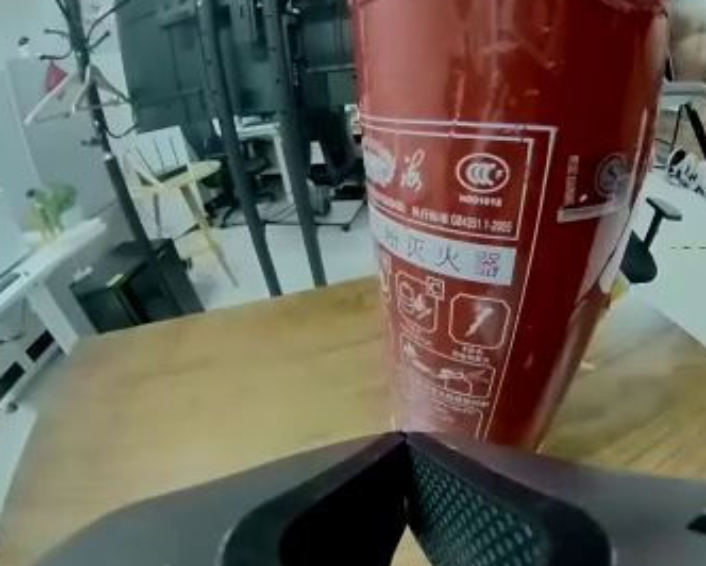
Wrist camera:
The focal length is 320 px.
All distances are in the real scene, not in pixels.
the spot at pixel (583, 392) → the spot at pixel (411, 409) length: 0.276 m
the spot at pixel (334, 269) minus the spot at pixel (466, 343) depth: 1.856 m
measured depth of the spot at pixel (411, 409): 0.181 m
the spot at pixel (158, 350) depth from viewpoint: 0.494 m
